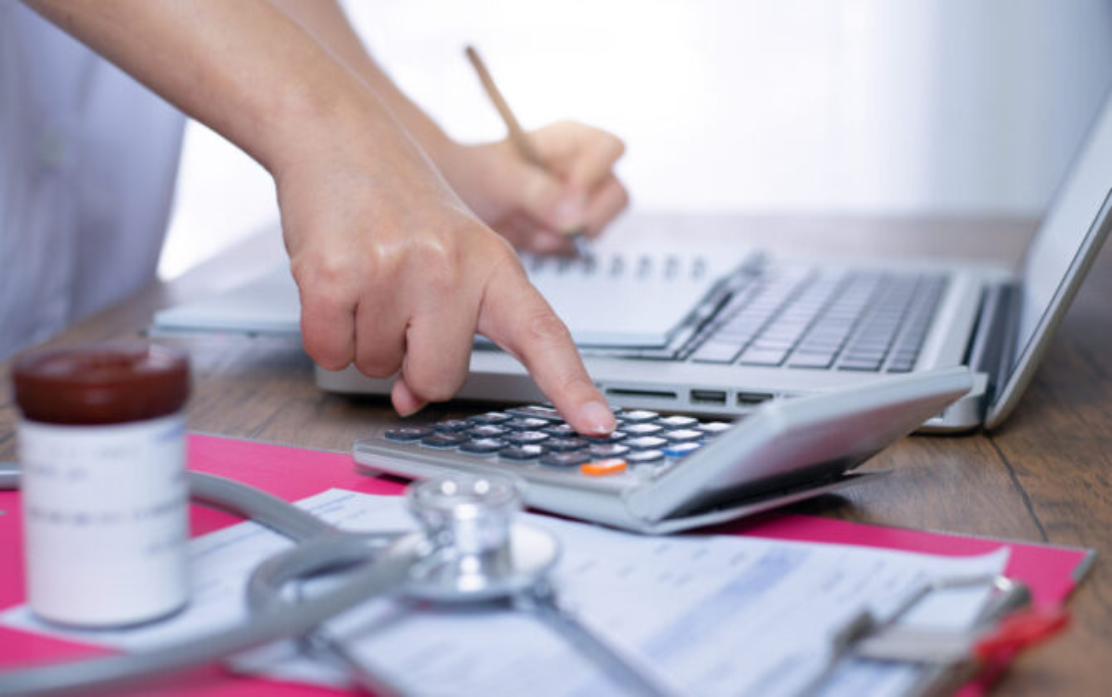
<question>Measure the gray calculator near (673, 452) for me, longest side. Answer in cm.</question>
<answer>18.4</answer>
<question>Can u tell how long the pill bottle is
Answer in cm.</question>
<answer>7.0</answer>
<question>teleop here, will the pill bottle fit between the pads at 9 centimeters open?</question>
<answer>Yes.</answer>
